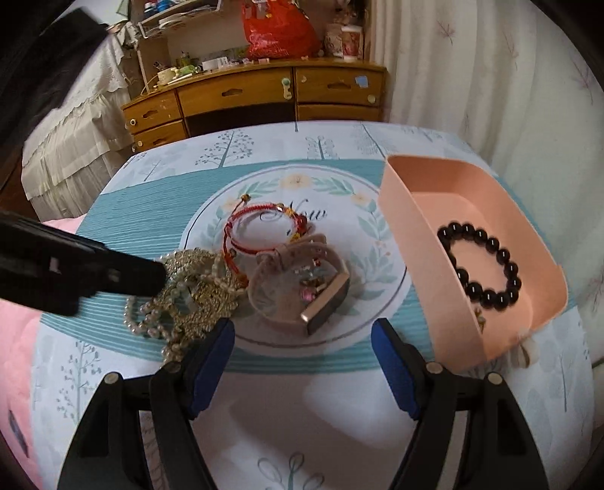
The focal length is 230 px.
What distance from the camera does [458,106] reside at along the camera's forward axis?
1.150 feet

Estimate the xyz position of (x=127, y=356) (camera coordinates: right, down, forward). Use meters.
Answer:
(-0.133, 0.073, 0.126)

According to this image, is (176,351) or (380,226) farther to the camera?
(380,226)

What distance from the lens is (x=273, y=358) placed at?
5.13 inches

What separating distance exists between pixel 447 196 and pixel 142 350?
32.0cm

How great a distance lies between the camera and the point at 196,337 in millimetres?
133

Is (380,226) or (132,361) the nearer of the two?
(132,361)

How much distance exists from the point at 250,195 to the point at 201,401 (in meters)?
0.20

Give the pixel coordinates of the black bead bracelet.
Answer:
[481,264]

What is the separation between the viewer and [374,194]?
0.22 meters

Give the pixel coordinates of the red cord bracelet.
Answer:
(261,226)

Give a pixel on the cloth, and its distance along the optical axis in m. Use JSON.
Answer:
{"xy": [113, 211], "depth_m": 0.231}

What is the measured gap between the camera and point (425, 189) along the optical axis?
8.29 inches

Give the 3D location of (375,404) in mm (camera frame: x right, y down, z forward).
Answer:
(42, 84, 110)

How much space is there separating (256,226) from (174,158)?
0.748ft

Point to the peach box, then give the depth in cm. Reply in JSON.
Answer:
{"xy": [408, 234], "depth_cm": 15.6}

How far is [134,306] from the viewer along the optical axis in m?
0.15

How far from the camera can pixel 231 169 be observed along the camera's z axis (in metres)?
0.26

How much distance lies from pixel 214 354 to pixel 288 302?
72 mm

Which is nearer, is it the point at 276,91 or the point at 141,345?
the point at 141,345

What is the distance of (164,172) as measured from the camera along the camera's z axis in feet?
0.89
